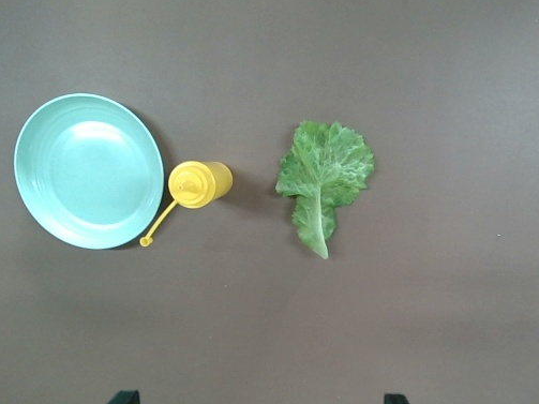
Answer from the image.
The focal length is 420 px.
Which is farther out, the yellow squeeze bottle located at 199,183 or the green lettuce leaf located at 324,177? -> the green lettuce leaf
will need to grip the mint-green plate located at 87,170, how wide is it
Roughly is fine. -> About 8 inches across.
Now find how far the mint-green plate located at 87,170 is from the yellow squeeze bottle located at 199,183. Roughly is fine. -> Straight line: 9 inches.
